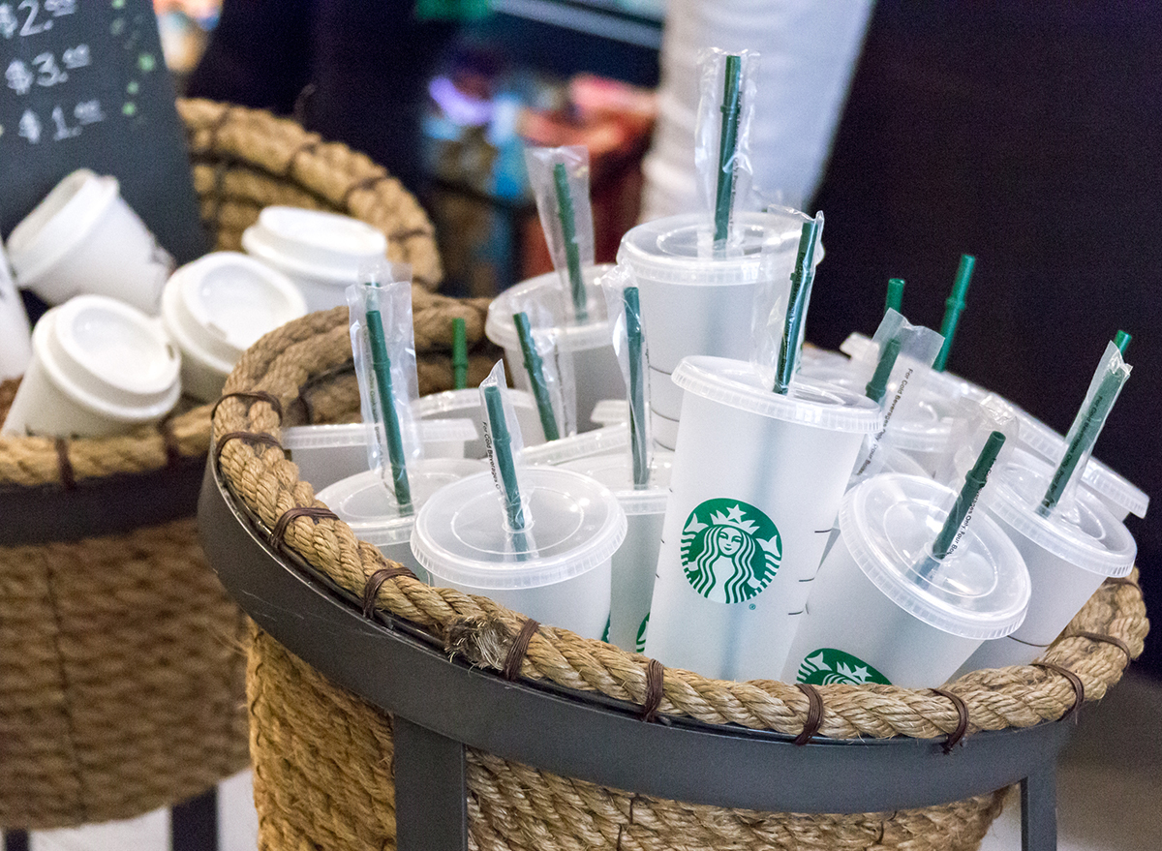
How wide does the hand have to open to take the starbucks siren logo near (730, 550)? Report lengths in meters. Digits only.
0.049
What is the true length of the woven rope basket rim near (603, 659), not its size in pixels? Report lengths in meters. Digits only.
0.381
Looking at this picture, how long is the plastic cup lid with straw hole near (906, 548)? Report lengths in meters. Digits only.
0.102
